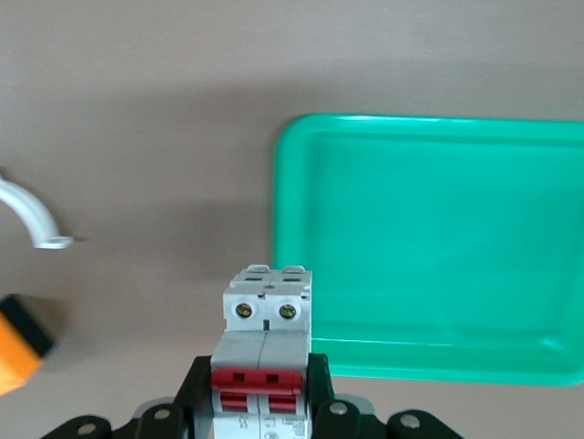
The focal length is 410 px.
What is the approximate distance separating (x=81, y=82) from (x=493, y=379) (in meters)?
0.49

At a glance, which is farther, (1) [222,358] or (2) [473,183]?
(2) [473,183]

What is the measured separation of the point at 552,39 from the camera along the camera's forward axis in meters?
0.33

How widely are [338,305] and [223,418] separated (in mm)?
286

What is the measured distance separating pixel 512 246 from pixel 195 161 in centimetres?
31.4

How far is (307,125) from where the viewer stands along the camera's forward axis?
13.27 inches

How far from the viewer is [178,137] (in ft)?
1.21

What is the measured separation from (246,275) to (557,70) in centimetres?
32.3

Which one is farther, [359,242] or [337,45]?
[359,242]

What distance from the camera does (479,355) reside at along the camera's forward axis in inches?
16.66

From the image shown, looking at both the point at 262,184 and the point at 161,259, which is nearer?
the point at 262,184

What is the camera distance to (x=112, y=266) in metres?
0.42

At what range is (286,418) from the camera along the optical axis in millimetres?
146

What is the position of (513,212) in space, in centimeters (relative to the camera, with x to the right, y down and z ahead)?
(20.8, -0.6, 38.2)

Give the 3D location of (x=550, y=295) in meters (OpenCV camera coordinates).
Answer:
(0.263, 0.077, 0.410)

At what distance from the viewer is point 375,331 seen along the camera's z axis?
430mm

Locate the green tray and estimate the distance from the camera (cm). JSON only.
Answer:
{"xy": [452, 237], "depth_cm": 39.3}

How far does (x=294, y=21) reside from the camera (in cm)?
33.5
